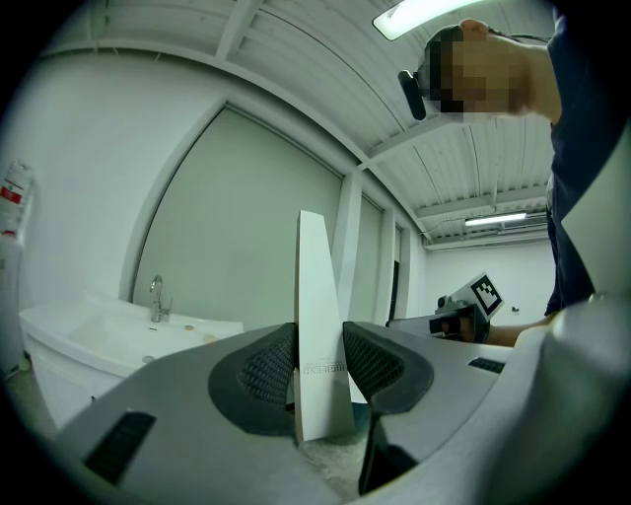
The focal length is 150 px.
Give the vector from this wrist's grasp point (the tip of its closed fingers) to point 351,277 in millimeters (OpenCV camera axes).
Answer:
(357, 219, 1419)

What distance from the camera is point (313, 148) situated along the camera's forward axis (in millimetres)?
1442

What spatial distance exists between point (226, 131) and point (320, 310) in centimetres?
157.6

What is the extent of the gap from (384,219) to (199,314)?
2.667 meters

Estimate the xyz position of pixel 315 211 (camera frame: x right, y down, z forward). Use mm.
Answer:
(-9, -419, 1511)

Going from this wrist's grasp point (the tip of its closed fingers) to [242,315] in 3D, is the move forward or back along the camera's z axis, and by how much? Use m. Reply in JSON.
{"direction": "forward", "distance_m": 0.867}

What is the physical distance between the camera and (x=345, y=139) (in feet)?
4.559

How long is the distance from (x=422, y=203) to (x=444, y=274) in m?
2.231

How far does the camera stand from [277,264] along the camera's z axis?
1.200 m

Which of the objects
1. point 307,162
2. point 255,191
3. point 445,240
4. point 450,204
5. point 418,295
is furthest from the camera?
point 445,240

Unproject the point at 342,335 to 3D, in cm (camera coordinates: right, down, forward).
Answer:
(1.8, 6.0, 9.7)

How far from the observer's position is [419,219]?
266.6cm

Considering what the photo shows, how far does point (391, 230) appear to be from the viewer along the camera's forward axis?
2.241m

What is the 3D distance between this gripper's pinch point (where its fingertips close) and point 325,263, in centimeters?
4.6

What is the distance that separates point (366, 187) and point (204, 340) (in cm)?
233.4

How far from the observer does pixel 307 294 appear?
0.106 metres

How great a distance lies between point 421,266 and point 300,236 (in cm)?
409.3

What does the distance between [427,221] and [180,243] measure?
412.6 centimetres

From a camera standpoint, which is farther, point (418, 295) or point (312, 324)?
point (418, 295)

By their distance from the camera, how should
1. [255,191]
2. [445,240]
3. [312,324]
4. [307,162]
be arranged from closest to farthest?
[312,324], [255,191], [307,162], [445,240]

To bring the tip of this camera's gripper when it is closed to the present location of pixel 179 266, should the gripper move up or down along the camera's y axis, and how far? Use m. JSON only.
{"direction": "down", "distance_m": 0.043}

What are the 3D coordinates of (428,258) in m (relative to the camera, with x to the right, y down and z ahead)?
(3.178, 0.202, 3.662)

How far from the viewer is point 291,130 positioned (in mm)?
1238

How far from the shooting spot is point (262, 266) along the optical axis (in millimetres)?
1120

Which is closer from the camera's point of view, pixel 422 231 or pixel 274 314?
pixel 274 314

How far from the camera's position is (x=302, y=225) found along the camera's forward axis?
14.0 centimetres
